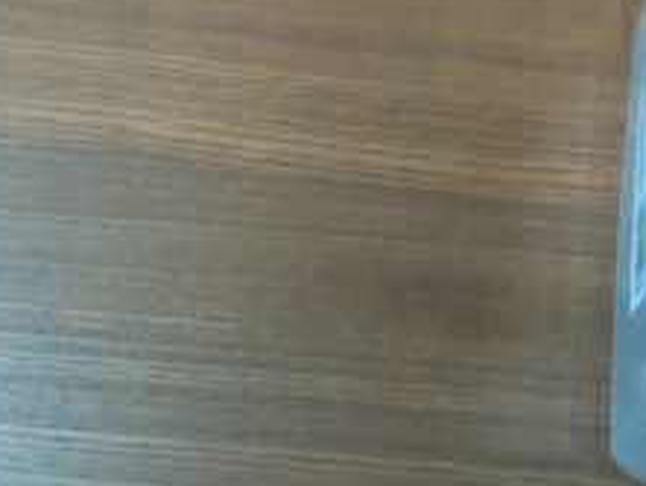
Q1. Given the spot at (580, 98) and the spot at (74, 464), return the one farther from the camera.
A1. the spot at (580, 98)

Q2. The spot at (624, 390) is how far from the spot at (580, 98)? Measure in inches.
A2. 4.0 inches

Q3. How far does the spot at (51, 223) lie from the point of view of this shot? Measure in inches.
A3. 11.4 inches

Q4. What depth would a depth sensor at the camera report for the spot at (361, 60)? Measure in inches.
A4. 12.6 inches

Q5. I'd like the distance from the camera to the spot at (375, 238). Measure in inches.
A5. 11.5 inches

Q6. Is the spot at (624, 390) nearer the camera than the spot at (252, 30), or is it the reverse?
A6. the spot at (624, 390)

